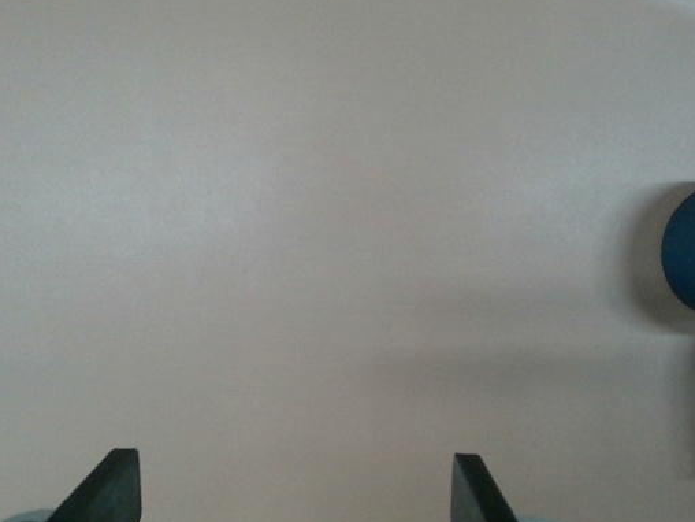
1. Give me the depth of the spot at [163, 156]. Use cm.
59.9 cm.
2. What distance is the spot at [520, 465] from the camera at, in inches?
24.7 in.
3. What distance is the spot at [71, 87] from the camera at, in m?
0.593 m.
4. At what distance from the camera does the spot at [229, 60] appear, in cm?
59.9 cm.
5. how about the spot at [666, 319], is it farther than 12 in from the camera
Yep.
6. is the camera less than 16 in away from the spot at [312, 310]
Nope.
